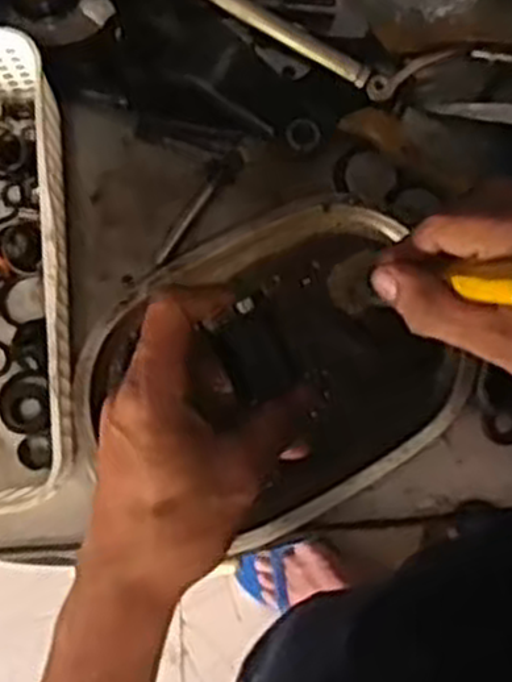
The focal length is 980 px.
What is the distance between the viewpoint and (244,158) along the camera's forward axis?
58.5 cm

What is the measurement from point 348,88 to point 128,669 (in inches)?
13.27

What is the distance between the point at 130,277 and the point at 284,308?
0.303 ft

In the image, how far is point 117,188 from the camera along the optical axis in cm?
58.4

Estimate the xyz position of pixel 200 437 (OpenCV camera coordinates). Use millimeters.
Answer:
(-24, 41, 447)

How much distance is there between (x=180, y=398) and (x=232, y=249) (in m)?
0.135

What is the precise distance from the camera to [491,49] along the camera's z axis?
22.71 inches

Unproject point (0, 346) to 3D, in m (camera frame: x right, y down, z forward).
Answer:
(-0.143, 0.002, 0.562)

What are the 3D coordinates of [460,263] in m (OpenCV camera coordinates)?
(0.091, -0.035, 0.435)

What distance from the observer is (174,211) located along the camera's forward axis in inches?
22.98

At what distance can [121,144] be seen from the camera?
588 millimetres

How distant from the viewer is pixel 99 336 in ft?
1.793

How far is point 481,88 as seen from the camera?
1.940 ft

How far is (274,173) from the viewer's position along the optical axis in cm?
58.7

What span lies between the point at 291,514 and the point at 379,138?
8.69 inches

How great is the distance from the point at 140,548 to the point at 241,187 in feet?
0.792

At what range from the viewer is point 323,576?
1334 millimetres

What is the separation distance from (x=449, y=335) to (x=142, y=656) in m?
0.186
